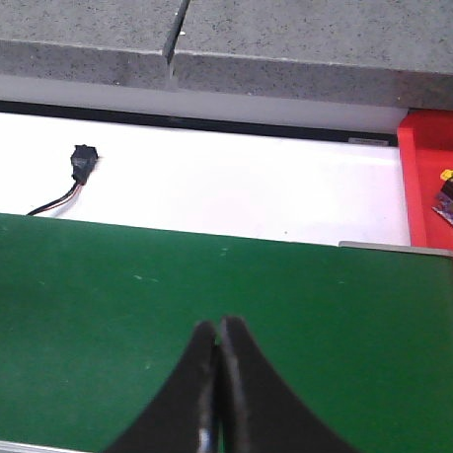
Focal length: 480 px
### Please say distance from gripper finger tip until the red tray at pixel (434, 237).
345 mm.

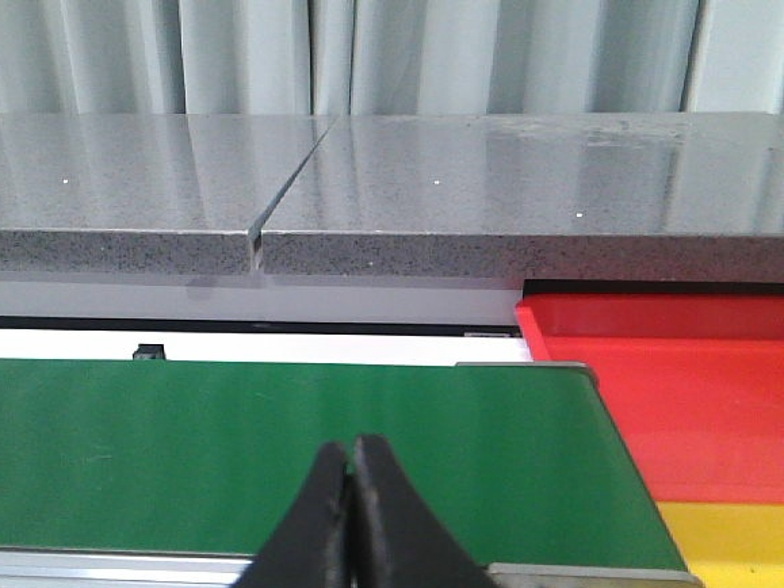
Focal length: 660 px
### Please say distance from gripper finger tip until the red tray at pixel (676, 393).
441 mm.

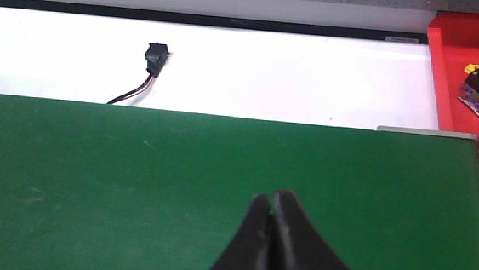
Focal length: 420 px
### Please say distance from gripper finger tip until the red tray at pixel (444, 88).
332 mm.

